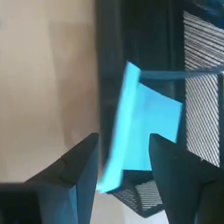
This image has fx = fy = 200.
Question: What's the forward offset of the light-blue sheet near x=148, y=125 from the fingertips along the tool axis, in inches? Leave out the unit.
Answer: 3.5

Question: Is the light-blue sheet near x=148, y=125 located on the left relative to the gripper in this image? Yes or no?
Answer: no

